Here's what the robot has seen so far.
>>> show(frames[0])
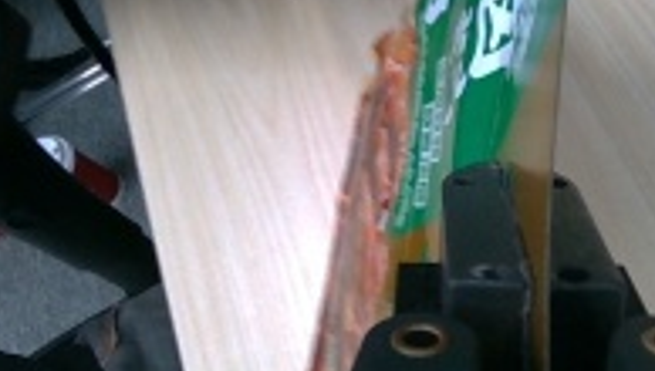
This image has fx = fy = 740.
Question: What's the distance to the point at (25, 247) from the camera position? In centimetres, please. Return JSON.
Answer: {"estimate_cm": 129.3}

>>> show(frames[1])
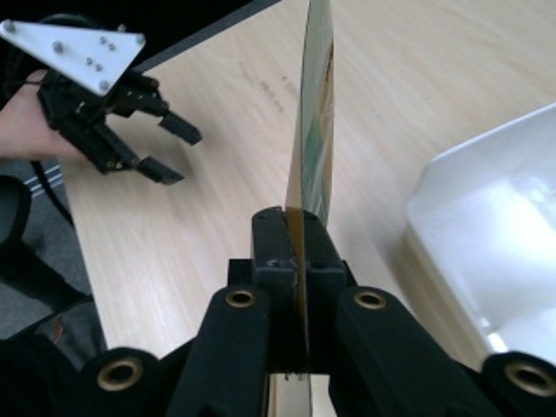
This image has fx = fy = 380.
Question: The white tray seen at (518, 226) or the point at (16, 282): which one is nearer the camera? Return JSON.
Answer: {"estimate": "white tray seen at (518, 226)"}

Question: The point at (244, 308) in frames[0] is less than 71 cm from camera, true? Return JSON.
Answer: {"estimate": true}

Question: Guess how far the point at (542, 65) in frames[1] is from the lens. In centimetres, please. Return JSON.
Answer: {"estimate_cm": 40.3}

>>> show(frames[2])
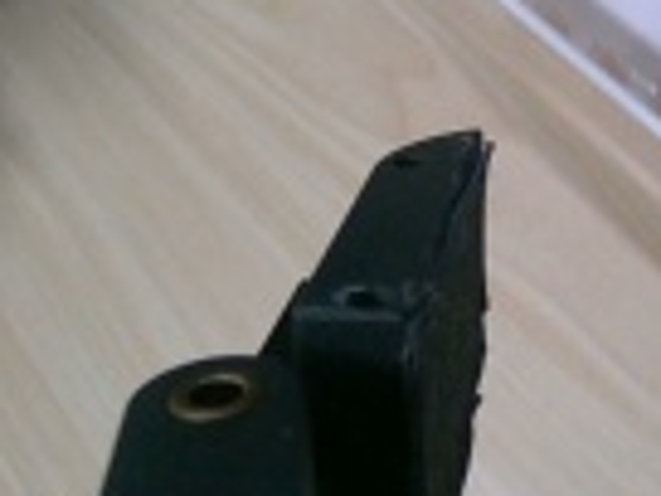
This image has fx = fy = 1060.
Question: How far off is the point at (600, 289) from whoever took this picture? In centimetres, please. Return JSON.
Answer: {"estimate_cm": 27.1}

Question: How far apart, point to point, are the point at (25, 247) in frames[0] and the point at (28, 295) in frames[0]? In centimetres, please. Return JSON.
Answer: {"estimate_cm": 8.3}

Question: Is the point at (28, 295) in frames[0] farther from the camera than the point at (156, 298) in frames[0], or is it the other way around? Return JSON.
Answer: {"estimate": "point at (28, 295) in frames[0]"}

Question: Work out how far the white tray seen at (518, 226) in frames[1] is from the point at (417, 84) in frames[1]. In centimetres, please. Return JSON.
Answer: {"estimate_cm": 17.5}

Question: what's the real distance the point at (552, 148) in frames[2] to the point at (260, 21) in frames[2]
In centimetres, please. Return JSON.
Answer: {"estimate_cm": 12.7}

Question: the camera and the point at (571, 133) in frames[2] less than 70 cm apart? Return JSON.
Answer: {"estimate": true}

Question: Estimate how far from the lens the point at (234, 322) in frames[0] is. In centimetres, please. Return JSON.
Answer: {"estimate_cm": 30.2}

